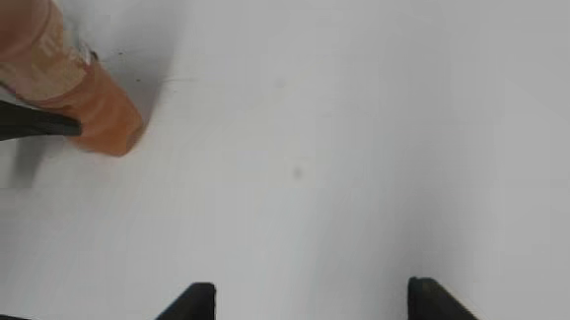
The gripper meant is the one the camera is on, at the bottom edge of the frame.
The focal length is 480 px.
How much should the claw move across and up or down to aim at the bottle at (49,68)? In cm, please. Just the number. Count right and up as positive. -15.8, 3.2
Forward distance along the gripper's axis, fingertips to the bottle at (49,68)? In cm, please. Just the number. 21.7
